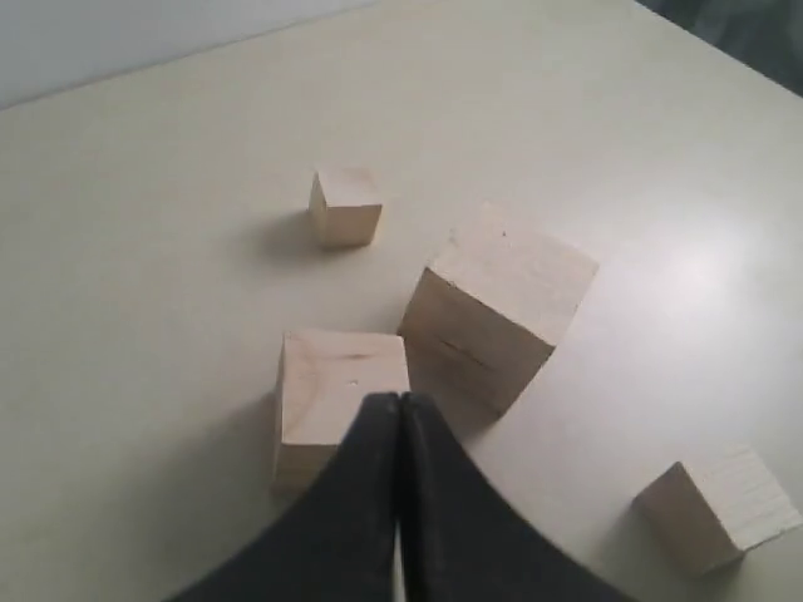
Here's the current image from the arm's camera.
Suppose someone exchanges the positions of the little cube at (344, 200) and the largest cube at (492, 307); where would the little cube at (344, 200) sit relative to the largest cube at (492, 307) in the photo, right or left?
right

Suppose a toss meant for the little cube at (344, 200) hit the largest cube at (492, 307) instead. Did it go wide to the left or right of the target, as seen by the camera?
right

